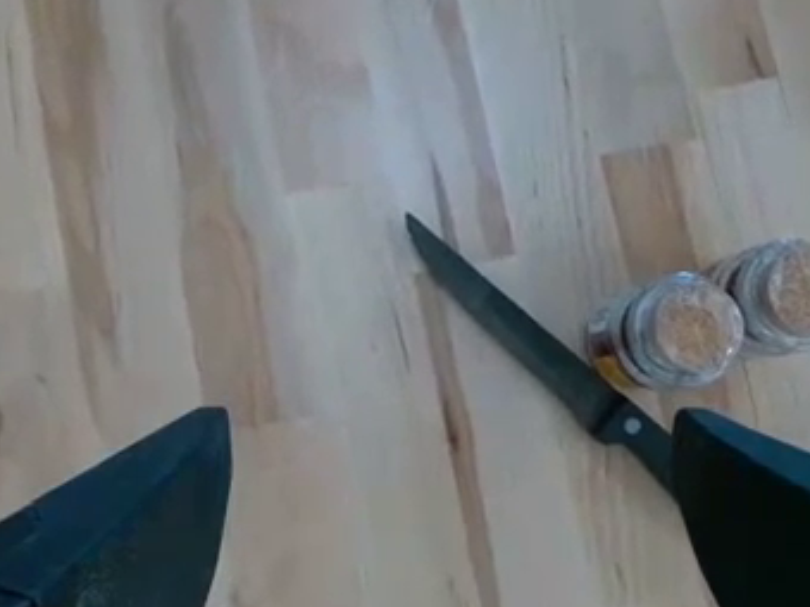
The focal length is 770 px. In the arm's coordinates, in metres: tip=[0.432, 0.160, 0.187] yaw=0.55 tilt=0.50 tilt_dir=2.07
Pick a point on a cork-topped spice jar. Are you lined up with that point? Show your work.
Cork-topped spice jar: pixel (782, 279)
Spot straight below the gripper: (391, 426)
Offset right in the picture ≈ 0.127 m
Offset up in the picture ≈ 0.049 m
Picture right, in the arm's axes = (cos(yaw), sin(yaw)) = (cos(0.55), sin(0.55)) = (0.853, 0.523)
Picture up, in the arm's axes = (-sin(yaw), cos(yaw)) = (-0.523, 0.853)
Move = offset right · picture right + offset up · picture up = 0.127 · (0.853, 0.523) + 0.049 · (-0.523, 0.853) = (0.083, 0.108) m
Goal = tip + move = (0.432, 0.160) + (0.083, 0.108) = (0.515, 0.268) m
Distance to move = √(0.083² + 0.108²) = 0.136 m
Lined up (within 0.02 m)? 0.136 ≥ 0.02, so no
